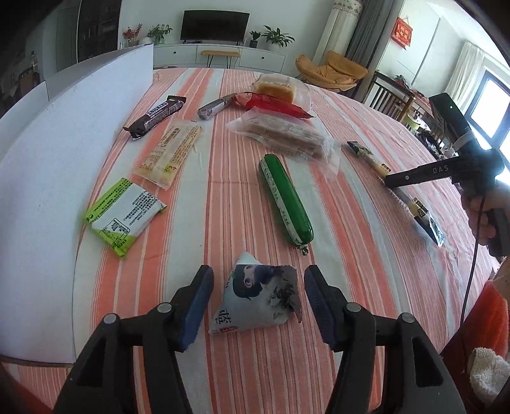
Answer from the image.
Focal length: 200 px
(1) A person stands opposite the camera, facing it. Is 'reach left from the green-white packet at pixel (123, 217)' the right advice for getting the silver bar at pixel (214, 108)?
Solution: Yes.
(2) After rotating the picture a whole turn, is the green-white packet at pixel (123, 217) on the left or right of the green sausage?
Solution: Left.
(3) When the green sausage is spotted after the candy pack at pixel (421, 210) during a straight side-to-side glance across the photo, toward which side, left or right, is the glance moving?
Solution: Left.
(4) Suppose you skip the bread pack at pixel (277, 91) except when it is farther from the camera than the green sausage. Do you skip the bread pack at pixel (277, 91)?
Solution: No.
(5) A list sorted from nearest to farthest from the camera puts the silver bar at pixel (214, 108) before the green sausage. Is that order wrong or correct?
Solution: Wrong.
(6) Which sits closer to the frame's left border: the beige bar at pixel (171, 154) or the candy pack at pixel (421, 210)?
Solution: The beige bar.
